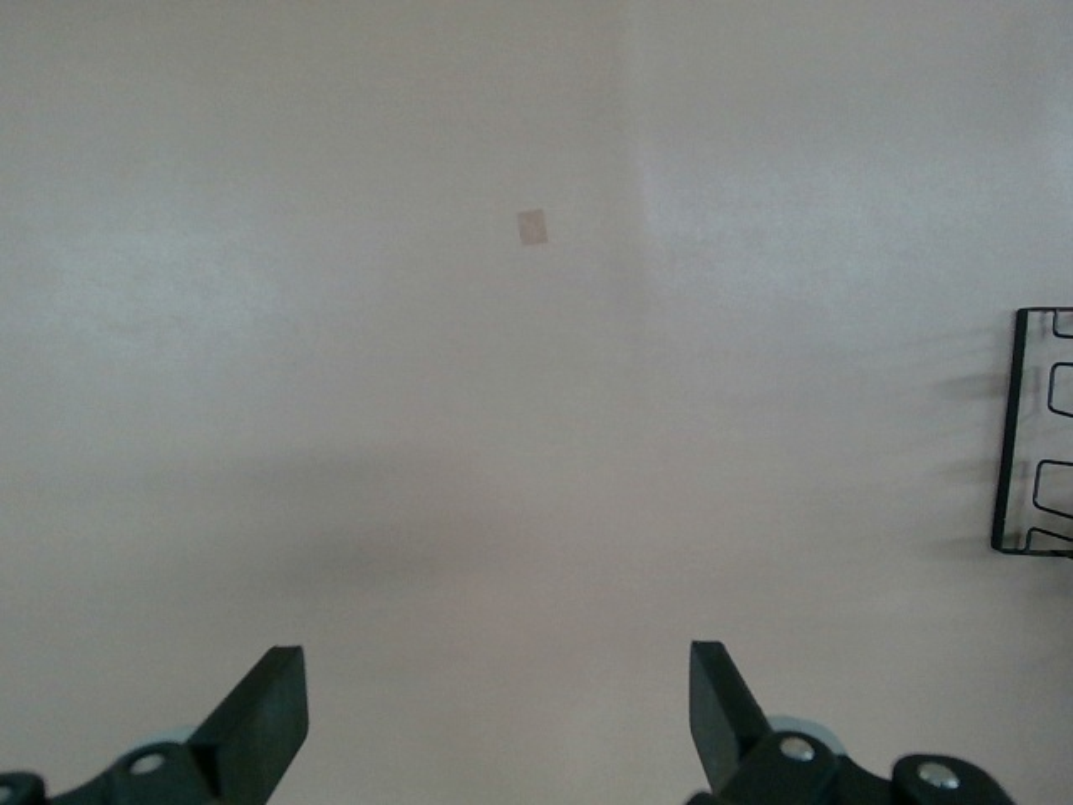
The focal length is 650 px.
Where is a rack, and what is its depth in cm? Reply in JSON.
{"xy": [1033, 502], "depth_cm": 59.5}
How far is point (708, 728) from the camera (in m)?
0.13
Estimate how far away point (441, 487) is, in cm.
61.0
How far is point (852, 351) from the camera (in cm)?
58.7
